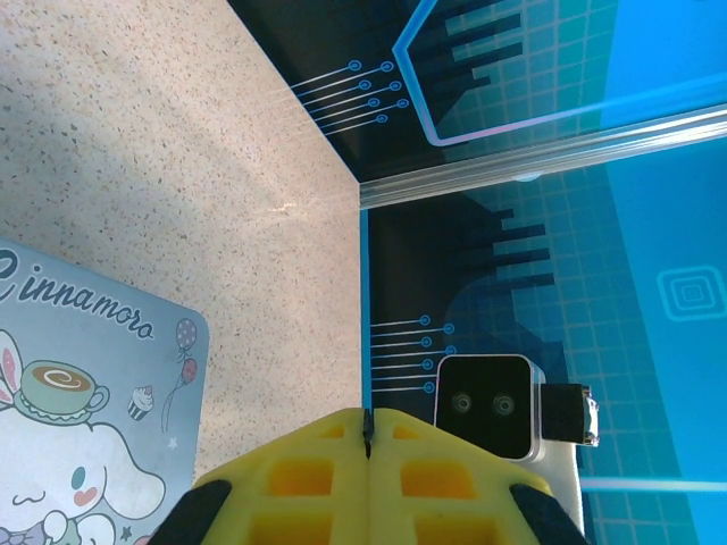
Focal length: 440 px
need to line up on the key @ (366, 428), how much each way Answer: left: 1 mm; up: 11 mm
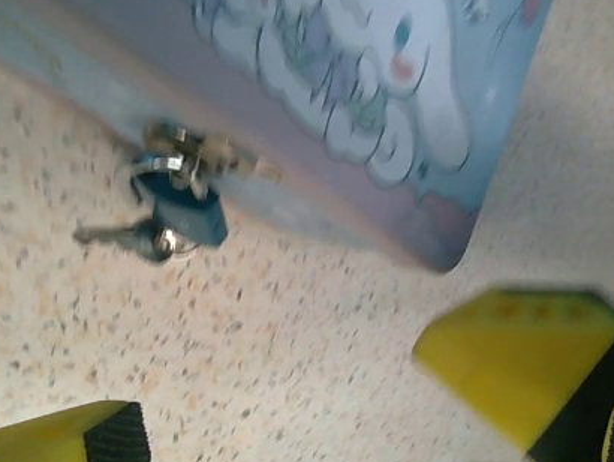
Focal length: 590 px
need to line up on the padlock @ (187, 212), how much each way Answer: left: 50 mm; up: 3 mm
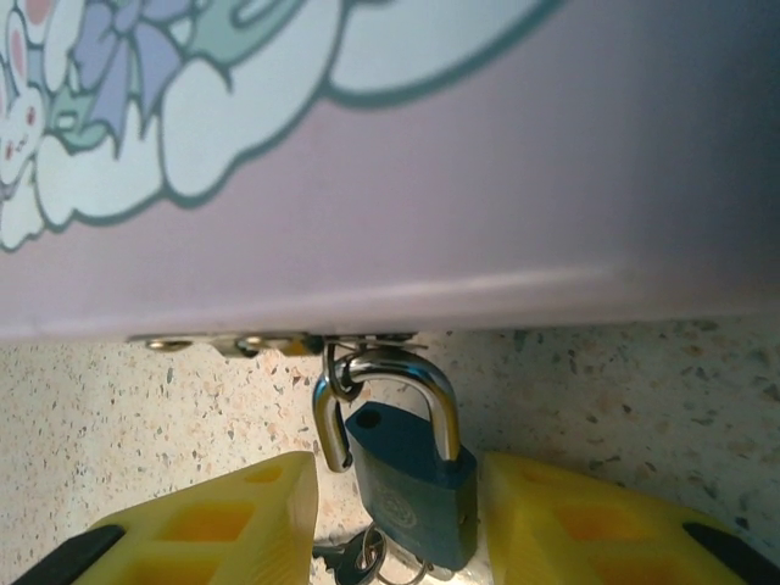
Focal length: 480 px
need to line up on the key @ (347, 557), how much each way Answer: left: 11 mm; down: 28 mm
